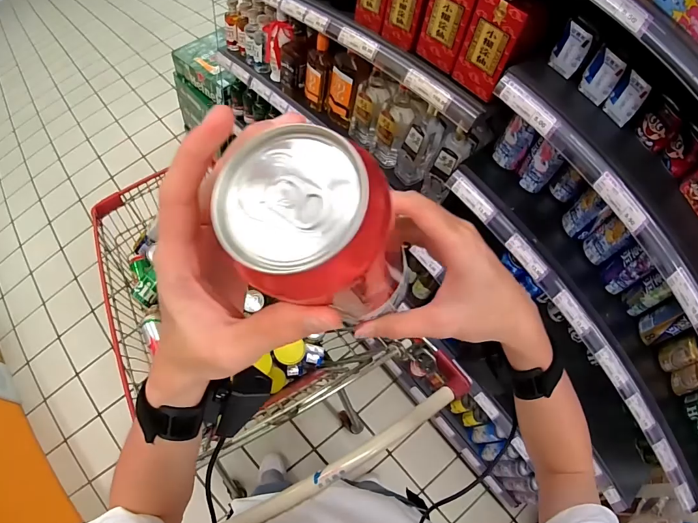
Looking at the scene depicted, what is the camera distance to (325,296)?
0.169 m

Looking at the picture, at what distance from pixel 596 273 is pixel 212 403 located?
73.5 cm

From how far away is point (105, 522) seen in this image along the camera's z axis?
24.8 centimetres

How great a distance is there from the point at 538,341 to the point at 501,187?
1.911ft

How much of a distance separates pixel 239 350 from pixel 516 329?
0.199 metres

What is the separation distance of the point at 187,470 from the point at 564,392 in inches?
14.43

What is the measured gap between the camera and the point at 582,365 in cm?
97.8

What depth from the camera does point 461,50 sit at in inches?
23.32

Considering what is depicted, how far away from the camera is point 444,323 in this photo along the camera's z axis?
0.271 meters

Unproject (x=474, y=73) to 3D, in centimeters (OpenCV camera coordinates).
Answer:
(22.0, -31.4, 60.4)

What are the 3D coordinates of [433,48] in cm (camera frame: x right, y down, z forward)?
(16.0, -37.5, 63.3)

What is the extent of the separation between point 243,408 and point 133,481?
0.124m

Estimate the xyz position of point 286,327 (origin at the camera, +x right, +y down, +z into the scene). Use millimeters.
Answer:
(-27, 29, 175)

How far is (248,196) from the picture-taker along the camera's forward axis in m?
0.145

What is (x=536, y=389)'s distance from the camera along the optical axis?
29.8 cm

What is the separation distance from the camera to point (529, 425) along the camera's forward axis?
349 millimetres

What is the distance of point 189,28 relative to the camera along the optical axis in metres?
2.367
